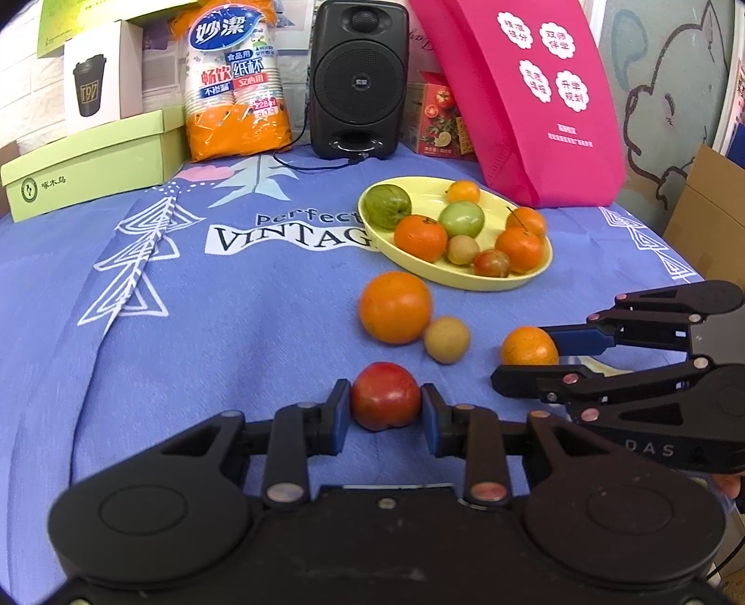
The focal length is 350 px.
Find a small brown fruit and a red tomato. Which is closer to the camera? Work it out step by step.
Small brown fruit: pixel (446, 339), depth ≈ 18.4 cm
Red tomato: pixel (385, 396), depth ≈ 13.5 cm
Comparison: 13.5 < 18.4
Closer to the camera: red tomato
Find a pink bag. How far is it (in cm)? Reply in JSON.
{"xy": [536, 103], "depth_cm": 37.9}
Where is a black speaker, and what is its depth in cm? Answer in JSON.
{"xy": [357, 79], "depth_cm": 36.9}
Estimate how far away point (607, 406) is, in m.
0.112
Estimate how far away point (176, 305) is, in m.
0.198
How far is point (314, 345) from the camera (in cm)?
19.2
